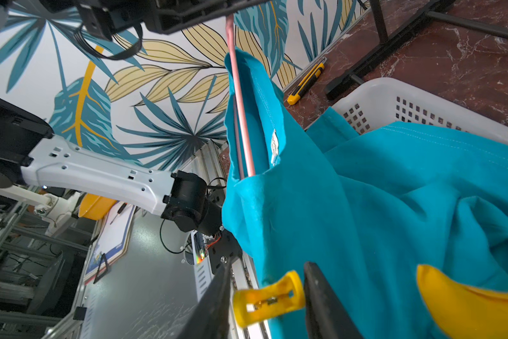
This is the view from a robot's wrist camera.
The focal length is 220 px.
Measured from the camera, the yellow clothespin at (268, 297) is 9.4 cm away.
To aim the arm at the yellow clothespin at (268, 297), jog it 0.1 cm right and 0.8 cm down.
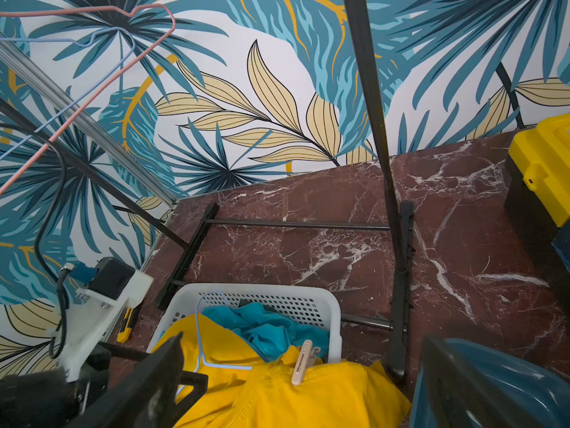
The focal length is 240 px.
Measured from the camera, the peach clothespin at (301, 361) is 31.6 cm away.
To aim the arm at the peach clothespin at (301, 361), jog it 0.0 cm left and 21.8 cm down.
